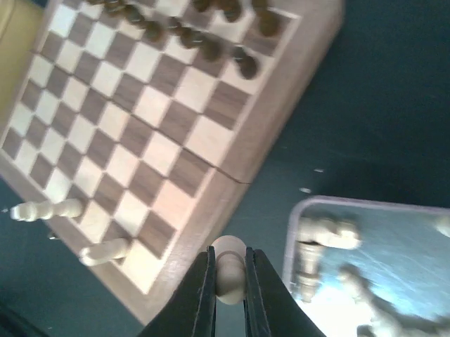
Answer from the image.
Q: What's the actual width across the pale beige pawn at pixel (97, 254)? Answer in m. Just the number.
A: 0.016
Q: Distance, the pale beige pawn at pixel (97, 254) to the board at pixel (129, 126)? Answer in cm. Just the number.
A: 10.9
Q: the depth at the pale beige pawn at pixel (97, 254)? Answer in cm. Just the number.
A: 20.7
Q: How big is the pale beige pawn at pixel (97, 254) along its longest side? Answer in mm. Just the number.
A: 41
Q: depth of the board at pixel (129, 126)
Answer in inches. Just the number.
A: 9.5
